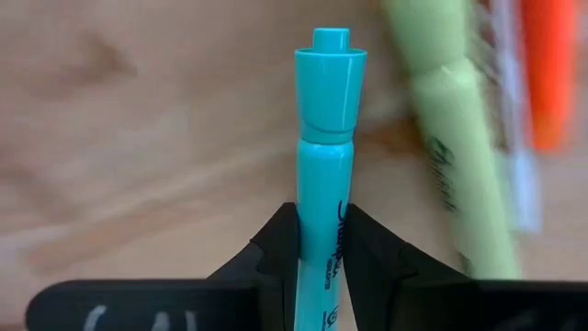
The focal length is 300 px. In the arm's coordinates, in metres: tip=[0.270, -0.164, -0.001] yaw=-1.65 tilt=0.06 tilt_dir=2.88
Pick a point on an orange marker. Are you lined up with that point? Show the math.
Orange marker: pixel (554, 37)
Going straight down, the gripper lands at: (324, 219)
Error right in the image ≈ 0.062 m
Error up in the image ≈ 0.061 m
Image right, in the arm's axes = (cos(yaw), sin(yaw)) = (cos(-1.65), sin(-1.65)) = (-0.079, -0.997)
Image up, in the arm's axes = (-sin(yaw), cos(yaw)) = (0.997, -0.079)
Move = error right * image right + error up * image up = 0.062 * (-0.079, -0.997) + 0.061 * (0.997, -0.079) = (0.056, -0.067) m
New position = tip + move = (0.270, -0.164) + (0.056, -0.067) = (0.326, -0.231) m
Distance to move = sqrt(0.056^2 + (-0.067)^2) = 0.087 m
Lined up (within 0.02 m)? 0.087 >= 0.02, so no
